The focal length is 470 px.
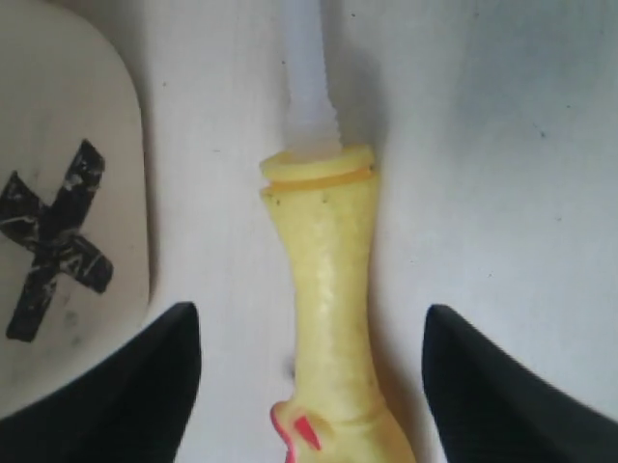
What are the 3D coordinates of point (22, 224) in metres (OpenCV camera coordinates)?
(-0.083, 0.004, 0.139)

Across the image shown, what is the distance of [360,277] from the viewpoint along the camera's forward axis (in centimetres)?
15.4

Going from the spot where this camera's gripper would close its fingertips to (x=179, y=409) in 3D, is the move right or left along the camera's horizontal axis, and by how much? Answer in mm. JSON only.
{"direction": "left", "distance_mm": 29}

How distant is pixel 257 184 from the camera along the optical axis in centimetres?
18.1

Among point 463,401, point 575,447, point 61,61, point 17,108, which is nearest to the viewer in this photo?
point 575,447

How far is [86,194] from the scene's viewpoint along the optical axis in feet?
0.535

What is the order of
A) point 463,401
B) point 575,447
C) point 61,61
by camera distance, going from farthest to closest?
point 61,61 > point 463,401 > point 575,447

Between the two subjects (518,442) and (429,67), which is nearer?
(518,442)

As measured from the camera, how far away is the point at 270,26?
168 mm

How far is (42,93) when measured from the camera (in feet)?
0.482

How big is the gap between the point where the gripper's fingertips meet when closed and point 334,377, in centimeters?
4.3

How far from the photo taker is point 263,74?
17.2 cm

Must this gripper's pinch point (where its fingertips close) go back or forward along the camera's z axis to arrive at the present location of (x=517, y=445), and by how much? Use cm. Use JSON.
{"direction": "back", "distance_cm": 5.0}

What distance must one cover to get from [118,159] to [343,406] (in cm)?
12.0

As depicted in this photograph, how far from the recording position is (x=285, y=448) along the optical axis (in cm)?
20.0

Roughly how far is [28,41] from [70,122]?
26 mm

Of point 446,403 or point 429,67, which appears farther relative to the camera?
point 429,67

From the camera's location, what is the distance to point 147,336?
3.75 inches

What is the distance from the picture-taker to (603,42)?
0.451ft

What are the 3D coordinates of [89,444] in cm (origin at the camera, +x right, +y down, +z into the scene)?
(-2.8, 3.1, 6.3)

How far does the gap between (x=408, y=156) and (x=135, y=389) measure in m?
0.113

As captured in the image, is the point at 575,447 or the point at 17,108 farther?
the point at 17,108

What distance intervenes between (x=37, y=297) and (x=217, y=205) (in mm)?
69

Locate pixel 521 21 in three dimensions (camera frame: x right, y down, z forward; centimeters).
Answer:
(6.4, -5.6, 14.3)

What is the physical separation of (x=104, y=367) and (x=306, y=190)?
7.1cm

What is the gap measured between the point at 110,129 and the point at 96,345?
0.081 metres

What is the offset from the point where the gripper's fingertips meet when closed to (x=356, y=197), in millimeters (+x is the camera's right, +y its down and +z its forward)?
(13, -36, 22)
